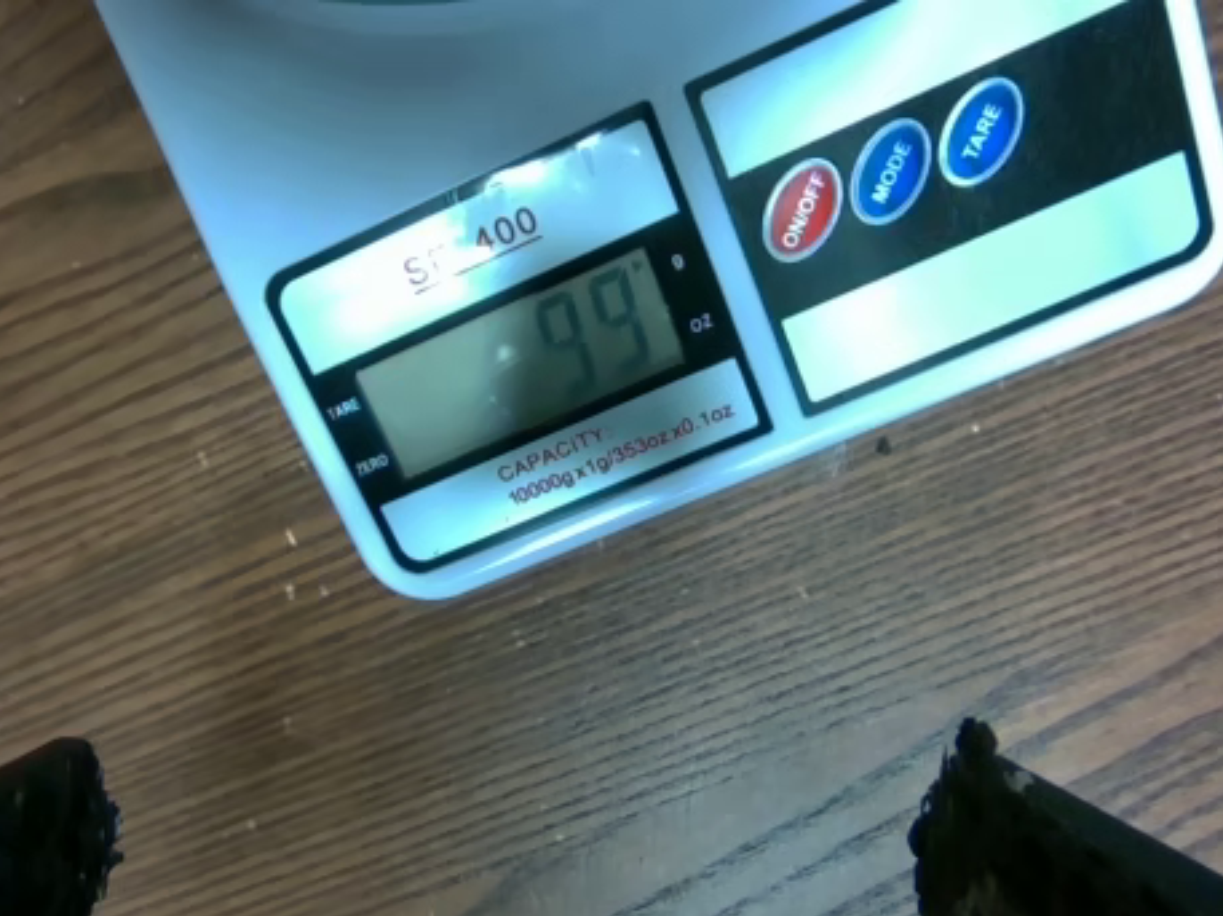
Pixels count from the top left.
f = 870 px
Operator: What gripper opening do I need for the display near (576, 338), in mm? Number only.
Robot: 20
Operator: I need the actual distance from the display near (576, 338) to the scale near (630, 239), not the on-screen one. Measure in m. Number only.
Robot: 0.018
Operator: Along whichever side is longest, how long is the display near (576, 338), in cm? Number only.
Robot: 5.1
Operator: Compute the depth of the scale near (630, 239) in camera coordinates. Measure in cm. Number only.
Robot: 13.8
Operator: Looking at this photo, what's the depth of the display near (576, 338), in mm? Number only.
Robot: 142
